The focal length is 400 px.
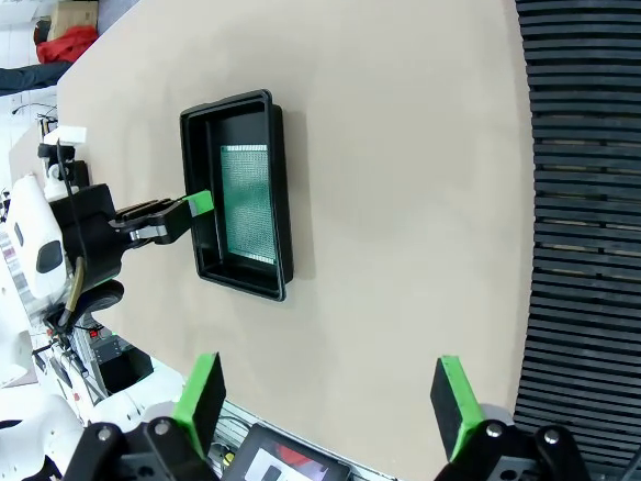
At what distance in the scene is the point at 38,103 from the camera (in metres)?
2.598

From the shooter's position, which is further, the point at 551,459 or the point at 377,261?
the point at 377,261

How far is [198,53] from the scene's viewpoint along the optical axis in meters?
0.400

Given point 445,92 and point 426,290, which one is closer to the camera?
point 445,92

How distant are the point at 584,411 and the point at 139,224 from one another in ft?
1.278

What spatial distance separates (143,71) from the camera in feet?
1.573

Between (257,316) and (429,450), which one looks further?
(257,316)

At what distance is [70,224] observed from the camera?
0.935 feet

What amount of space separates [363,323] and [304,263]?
3.15 inches

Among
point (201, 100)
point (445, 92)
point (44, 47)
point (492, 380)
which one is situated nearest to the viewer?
point (445, 92)

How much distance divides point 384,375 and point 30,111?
11.708 feet

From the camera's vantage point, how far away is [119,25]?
50.5 cm

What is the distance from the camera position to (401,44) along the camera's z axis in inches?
10.31

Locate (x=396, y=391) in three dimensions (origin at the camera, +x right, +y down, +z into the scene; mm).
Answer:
(70, 138, 337)

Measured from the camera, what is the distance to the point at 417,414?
0.329 meters

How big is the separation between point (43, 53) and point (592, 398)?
11.139 ft

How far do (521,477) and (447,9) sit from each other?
0.274 m

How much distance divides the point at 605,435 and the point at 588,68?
242 millimetres

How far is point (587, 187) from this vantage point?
0.190 meters

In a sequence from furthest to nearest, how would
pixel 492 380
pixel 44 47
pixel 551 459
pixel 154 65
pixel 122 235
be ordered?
pixel 44 47
pixel 154 65
pixel 122 235
pixel 492 380
pixel 551 459

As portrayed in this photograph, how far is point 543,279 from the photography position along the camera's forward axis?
0.218m

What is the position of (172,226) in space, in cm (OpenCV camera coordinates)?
(-13.3, -1.3, 33.6)

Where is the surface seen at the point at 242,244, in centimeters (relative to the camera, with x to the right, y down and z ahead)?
(-8.5, 0.4, 42.1)
